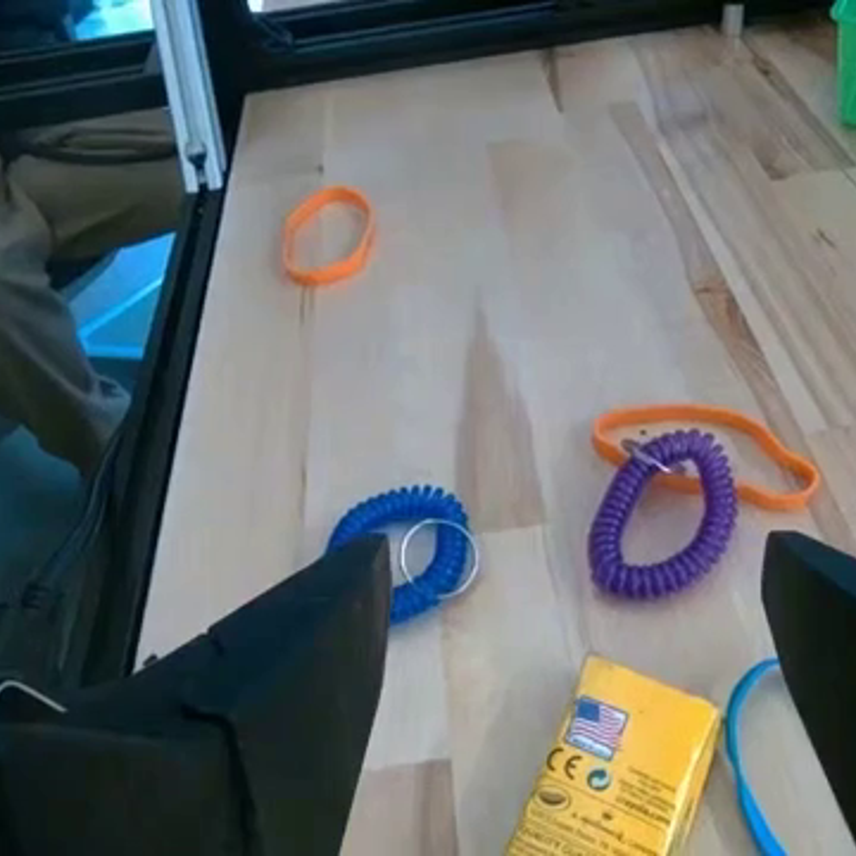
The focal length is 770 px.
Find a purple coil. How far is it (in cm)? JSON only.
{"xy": [659, 524], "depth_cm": 25.1}
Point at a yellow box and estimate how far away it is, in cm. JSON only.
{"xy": [612, 759], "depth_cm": 19.2}
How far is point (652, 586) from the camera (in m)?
0.230
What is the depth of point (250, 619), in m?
0.076
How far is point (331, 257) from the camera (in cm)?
36.1
